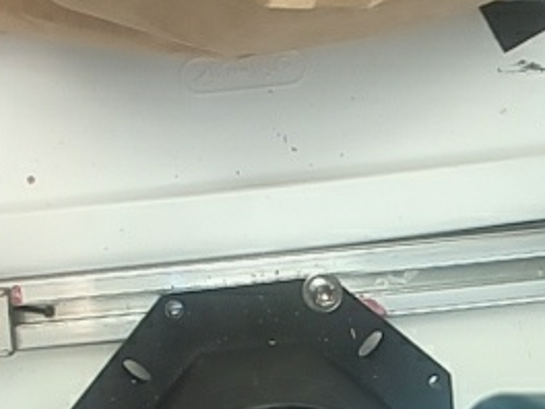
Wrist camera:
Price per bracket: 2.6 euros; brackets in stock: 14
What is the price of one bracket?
One bracket costs 2.6 euros.
what is distance of the point near (x=223, y=160) to the camera
Report lengths in centimeters. Tell me briefly.
Around 27.5 centimetres.
If I drew a straight line from the spot at pixel (x=308, y=81) to the point near (x=223, y=160), how long would it be in centimeters? Tell me briefly.
~4.6 centimetres
What is the distance between the camera and the spot at pixel (x=104, y=232) in centimeters? Answer in a sentence.
The depth is 27.0 centimetres.
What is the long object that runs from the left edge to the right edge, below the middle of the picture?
It is a shiny silver metal rail.
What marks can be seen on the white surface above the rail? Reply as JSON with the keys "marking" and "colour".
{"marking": "small scattered specks", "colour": "dark"}
What is the distance between the camera and the spot at pixel (x=479, y=189) in centimeters? Tell me briefly.
About 28.5 centimetres from the camera.
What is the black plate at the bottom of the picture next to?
The black plate is next to the metal rail, overlapping its lower side.
